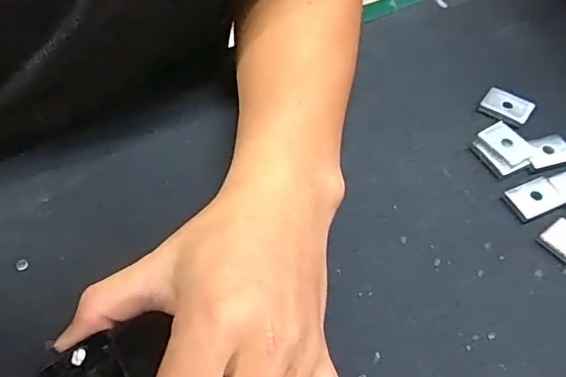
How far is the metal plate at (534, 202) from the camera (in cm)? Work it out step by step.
Endpoints: (512, 209), (557, 189)
True size: about 2.7 cm
Apparent size = sqrt((557 - 512)^2 + (209 - 189)^2) = 49 px
Focal length: about 510 px
Depth = focal length * true size / apparent size = 510 * 2.7 / 49 = 28.1 cm
